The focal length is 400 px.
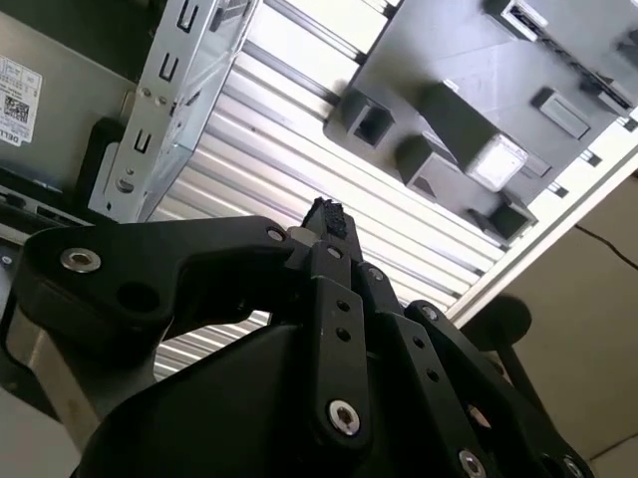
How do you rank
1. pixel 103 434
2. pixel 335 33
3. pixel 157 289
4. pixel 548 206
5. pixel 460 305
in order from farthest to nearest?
1. pixel 460 305
2. pixel 548 206
3. pixel 335 33
4. pixel 157 289
5. pixel 103 434

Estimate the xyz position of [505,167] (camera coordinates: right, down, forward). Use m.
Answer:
(0.106, -0.040, 0.221)

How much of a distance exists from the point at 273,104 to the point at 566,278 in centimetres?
155.1

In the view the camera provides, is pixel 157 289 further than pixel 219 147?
No

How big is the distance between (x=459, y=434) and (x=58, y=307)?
0.071 m

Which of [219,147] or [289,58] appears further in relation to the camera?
[219,147]

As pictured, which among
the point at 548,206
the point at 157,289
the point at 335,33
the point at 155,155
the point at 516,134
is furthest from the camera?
the point at 548,206

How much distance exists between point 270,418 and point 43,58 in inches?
7.76

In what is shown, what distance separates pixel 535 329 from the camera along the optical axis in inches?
65.22

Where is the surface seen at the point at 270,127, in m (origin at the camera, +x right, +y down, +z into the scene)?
(-0.042, -0.099, 0.352)

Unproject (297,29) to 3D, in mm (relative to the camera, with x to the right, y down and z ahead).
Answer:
(-16, -165, 308)

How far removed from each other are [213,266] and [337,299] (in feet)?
0.097

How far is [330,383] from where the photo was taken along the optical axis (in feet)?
0.221

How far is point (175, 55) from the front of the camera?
163 mm

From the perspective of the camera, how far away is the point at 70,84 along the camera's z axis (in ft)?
0.600

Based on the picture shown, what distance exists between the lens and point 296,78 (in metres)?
0.329

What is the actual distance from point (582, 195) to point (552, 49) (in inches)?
6.43

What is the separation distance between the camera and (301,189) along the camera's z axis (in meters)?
0.387

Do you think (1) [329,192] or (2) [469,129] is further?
(1) [329,192]

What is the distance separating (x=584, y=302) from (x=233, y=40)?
178.4cm

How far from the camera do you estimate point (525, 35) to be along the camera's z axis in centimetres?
28.7

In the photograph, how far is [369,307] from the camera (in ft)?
0.353

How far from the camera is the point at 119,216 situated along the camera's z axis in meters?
0.207
